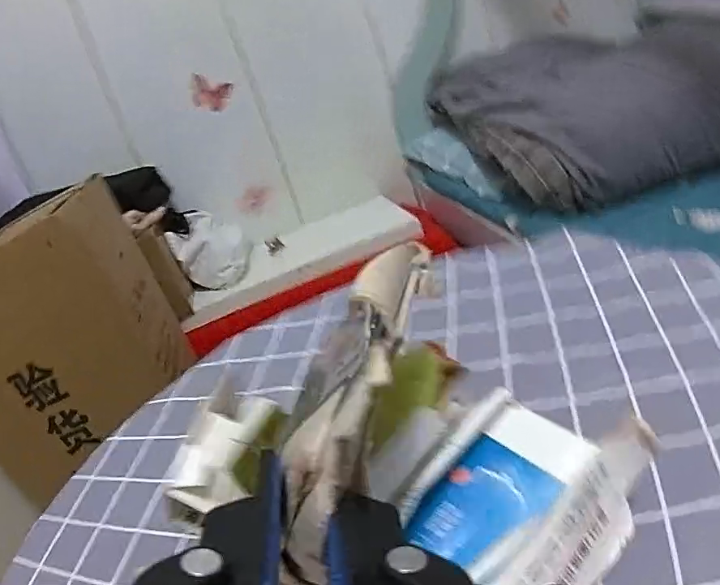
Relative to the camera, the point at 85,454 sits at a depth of 876 millimeters.
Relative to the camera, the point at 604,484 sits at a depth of 156 millimeters.
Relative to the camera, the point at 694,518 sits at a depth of 162 millimeters.
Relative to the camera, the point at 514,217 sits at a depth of 1102 millimeters.
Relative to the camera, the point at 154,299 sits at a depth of 1023 millimeters.
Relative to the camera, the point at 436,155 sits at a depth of 1419 millimeters.
